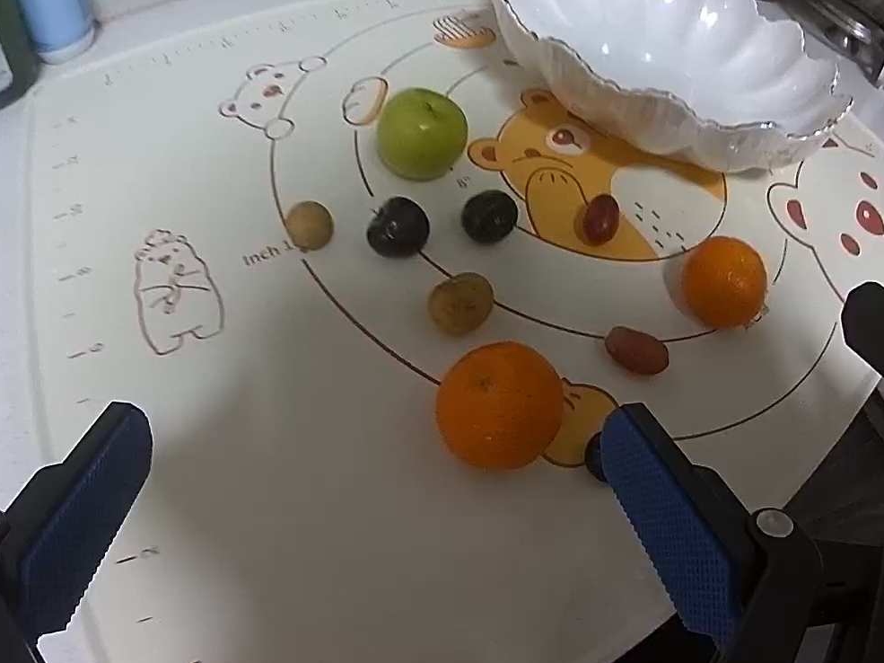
<question>open gripper how much for the green apple? Give it in centimeters.</question>
<answer>4.7</answer>
<question>Which is further into the scene, the white scalloped bowl or the brownish round fruit at column 459, row 303?</question>
<answer>white scalloped bowl</answer>
<question>What's the straight distance from the white scalloped bowl at column 663, row 59 over to the brownish round fruit at column 459, row 303? Give it in centimeters.</question>
<answer>32.7</answer>
<question>Wider than 4.2 centimetres? I mean the brownish round fruit at column 459, row 303.</question>
<answer>No</answer>
